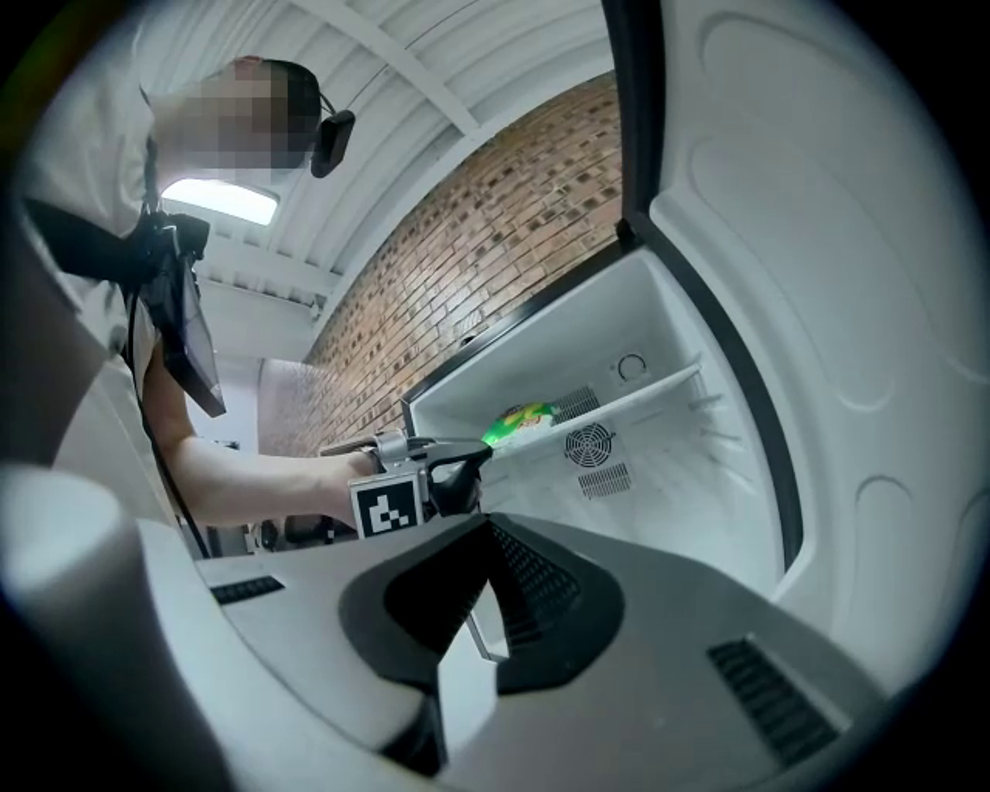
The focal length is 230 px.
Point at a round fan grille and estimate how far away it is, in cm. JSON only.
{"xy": [588, 444], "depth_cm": 38.2}
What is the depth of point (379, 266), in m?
1.16
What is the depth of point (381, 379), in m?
1.03
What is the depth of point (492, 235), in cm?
74.1
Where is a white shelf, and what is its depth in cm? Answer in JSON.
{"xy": [636, 399], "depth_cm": 22.1}
